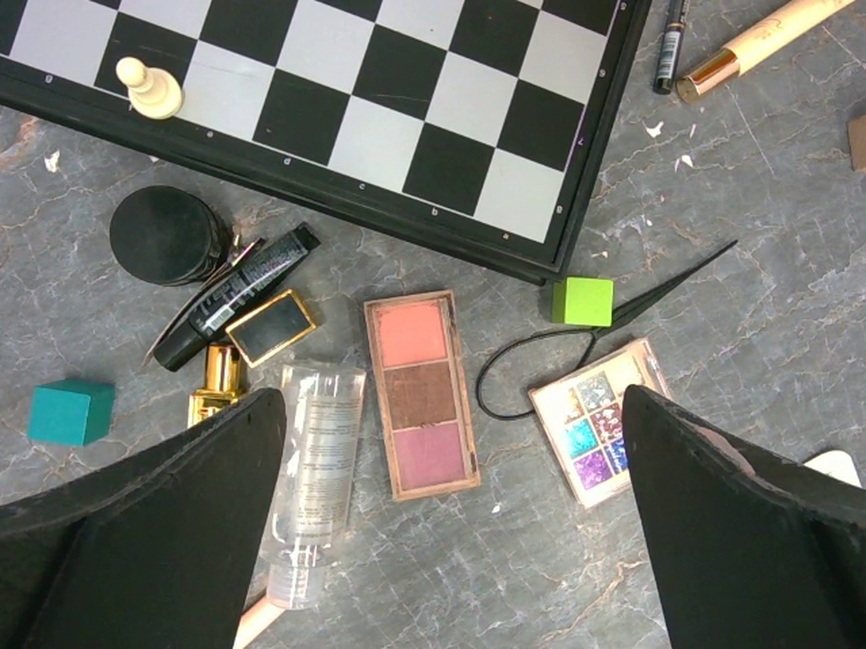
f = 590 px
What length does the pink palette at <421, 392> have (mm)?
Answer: 106 mm
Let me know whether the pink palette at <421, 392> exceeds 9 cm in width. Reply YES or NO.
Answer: NO
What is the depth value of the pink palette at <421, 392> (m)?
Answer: 0.307 m
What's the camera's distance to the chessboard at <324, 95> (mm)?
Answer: 267 mm
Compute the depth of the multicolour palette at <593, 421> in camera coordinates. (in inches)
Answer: 12.6 in
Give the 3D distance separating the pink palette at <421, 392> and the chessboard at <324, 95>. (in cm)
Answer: 15.2 cm
